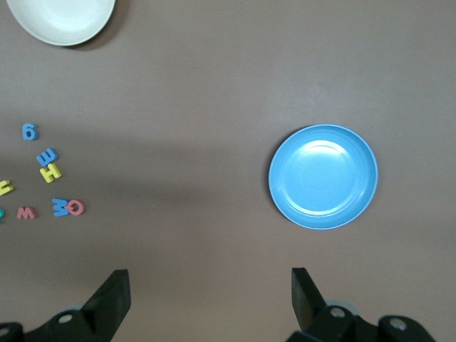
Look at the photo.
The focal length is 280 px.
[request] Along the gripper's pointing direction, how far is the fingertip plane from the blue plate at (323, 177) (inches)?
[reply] 14.2 in
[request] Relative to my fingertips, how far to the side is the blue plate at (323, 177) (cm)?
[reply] 19.3 cm right
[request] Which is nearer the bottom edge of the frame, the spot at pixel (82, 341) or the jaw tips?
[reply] the spot at pixel (82, 341)
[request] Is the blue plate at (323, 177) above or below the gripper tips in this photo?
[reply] above
